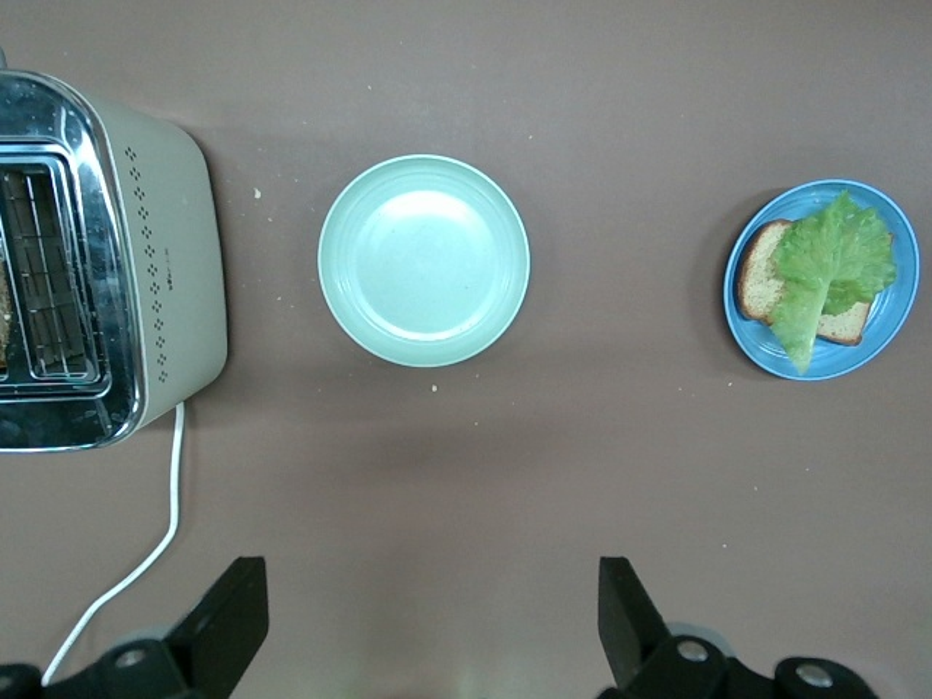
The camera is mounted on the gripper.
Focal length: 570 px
Q1. what in-plane offset gets the end effector aligned with the toaster @ (114, 306) in the wrist cam view
I need it in m. Roughly is fine. Reply in plain English.
A1. 0.23 m to the left and 0.08 m up.

Q2. How far to go forward till I'm level with the toaster @ (114, 306)? I need it in m. Roughly is fine. Reply in plain English.
A2. Roughly 0.21 m ahead of the tips.

